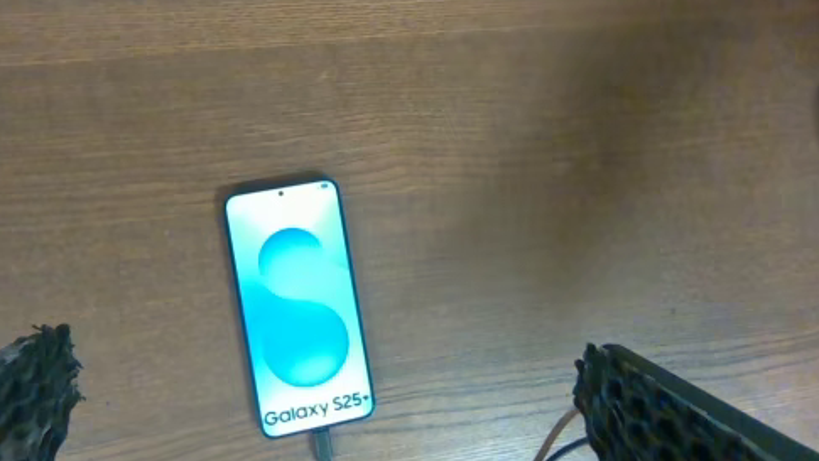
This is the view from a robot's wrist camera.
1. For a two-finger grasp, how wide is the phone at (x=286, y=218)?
The real-world width of the phone at (x=286, y=218) is close to 7.3 cm.
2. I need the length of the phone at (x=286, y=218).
The actual length of the phone at (x=286, y=218) is close to 15.5 cm.
